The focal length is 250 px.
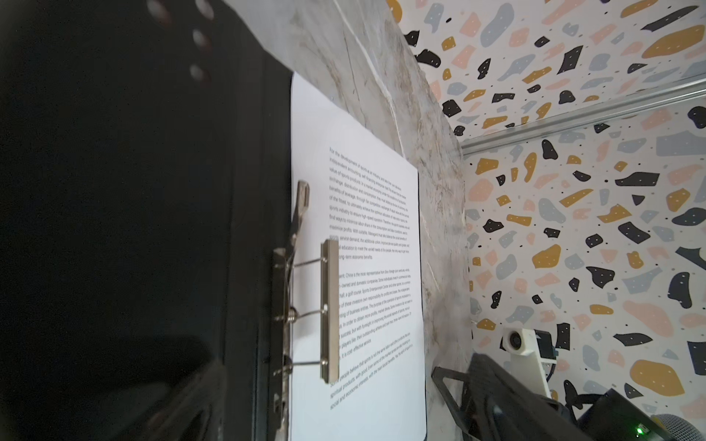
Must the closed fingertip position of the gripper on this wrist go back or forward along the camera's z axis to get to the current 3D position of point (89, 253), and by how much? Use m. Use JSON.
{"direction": "back", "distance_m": 0.019}

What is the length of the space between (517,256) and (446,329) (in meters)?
0.32

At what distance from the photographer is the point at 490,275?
61.3 cm

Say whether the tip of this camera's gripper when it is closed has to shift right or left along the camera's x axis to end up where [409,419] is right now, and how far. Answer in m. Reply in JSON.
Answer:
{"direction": "right", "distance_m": 0.066}

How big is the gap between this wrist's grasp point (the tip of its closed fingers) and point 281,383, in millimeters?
48

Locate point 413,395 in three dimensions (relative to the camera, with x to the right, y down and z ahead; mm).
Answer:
(73, 168, 271)

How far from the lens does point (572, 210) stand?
54.2 centimetres

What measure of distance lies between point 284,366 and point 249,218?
0.240 ft

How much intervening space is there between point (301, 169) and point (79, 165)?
0.09 metres

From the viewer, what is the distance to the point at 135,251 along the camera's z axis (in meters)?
0.08

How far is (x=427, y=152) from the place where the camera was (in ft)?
1.24

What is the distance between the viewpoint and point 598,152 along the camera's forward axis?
526mm

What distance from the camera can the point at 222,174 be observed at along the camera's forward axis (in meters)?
0.11

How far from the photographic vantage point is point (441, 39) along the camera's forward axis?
1.234 feet

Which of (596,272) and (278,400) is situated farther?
(596,272)

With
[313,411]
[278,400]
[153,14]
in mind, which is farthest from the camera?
[313,411]

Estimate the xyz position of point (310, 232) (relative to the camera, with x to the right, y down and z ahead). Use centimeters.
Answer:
(-2.3, 0.0, 15.4)

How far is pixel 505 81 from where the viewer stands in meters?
0.46

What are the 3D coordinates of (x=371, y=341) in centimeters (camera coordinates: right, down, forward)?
(1.9, 8.5, 20.5)

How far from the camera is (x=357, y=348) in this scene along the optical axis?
0.19 metres

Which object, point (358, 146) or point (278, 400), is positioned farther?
point (358, 146)

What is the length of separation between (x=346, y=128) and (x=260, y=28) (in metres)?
0.08

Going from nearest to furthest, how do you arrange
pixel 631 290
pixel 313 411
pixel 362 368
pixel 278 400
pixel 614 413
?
pixel 278 400 → pixel 313 411 → pixel 362 368 → pixel 614 413 → pixel 631 290

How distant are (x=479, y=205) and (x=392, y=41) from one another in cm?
47.9

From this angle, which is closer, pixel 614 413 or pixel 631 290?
pixel 614 413

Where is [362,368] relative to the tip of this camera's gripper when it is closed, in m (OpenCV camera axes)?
(0.012, 0.047, 0.097)

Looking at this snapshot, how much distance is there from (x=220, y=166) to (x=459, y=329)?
0.49m
